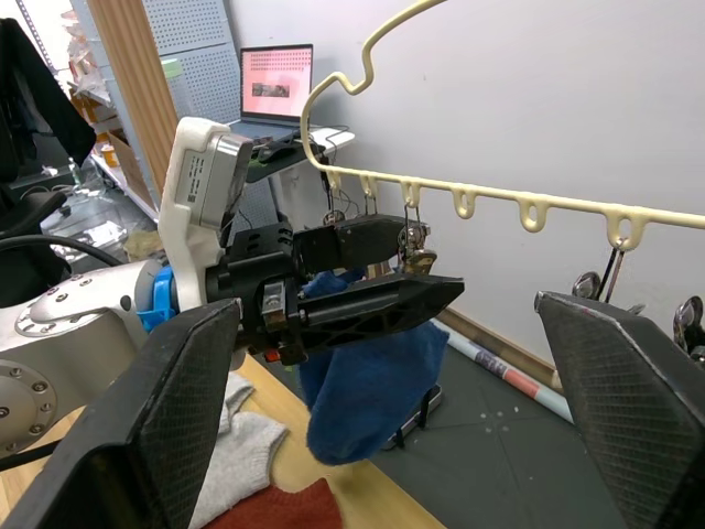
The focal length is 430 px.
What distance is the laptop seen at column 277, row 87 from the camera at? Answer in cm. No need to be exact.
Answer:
136cm
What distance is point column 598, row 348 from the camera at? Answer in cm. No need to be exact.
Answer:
8cm
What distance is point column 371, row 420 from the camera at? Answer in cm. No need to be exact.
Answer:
32cm
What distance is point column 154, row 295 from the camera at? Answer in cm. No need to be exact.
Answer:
21cm
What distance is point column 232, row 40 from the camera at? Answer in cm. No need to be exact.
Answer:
161cm
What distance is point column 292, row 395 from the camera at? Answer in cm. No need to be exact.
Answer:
43cm
